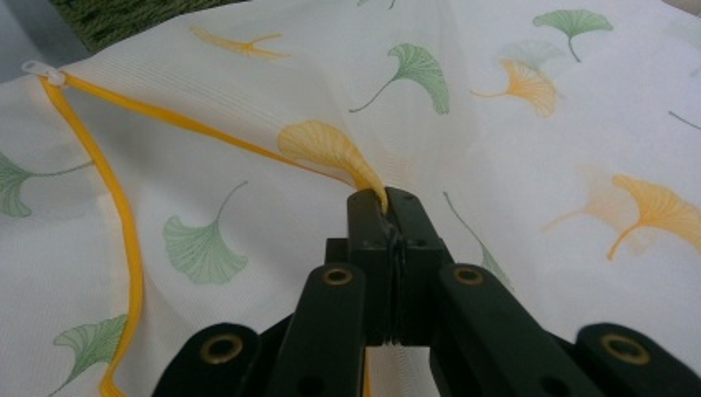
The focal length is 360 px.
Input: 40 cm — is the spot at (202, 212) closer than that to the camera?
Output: yes
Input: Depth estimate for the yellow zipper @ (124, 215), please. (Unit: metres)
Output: About 0.199 m.
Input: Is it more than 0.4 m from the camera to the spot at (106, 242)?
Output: no
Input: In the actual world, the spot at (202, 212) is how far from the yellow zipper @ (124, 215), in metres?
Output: It's about 0.043 m.
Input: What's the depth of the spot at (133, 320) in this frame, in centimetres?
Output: I'd estimate 18.0 cm.
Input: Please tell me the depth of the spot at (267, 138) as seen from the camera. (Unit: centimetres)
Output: Looks like 17.3 cm.
